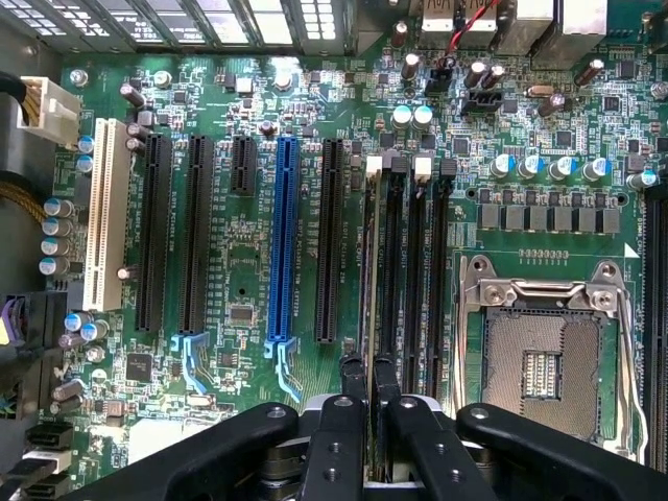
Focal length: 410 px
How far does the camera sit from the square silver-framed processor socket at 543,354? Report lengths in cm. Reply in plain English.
Somewhere near 17.9 cm.
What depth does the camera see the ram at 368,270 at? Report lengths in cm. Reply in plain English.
I'd estimate 18.5 cm.
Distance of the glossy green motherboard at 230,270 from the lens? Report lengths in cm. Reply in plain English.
Depth: 19.1 cm.
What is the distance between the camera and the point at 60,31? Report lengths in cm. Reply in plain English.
The depth is 18.2 cm.
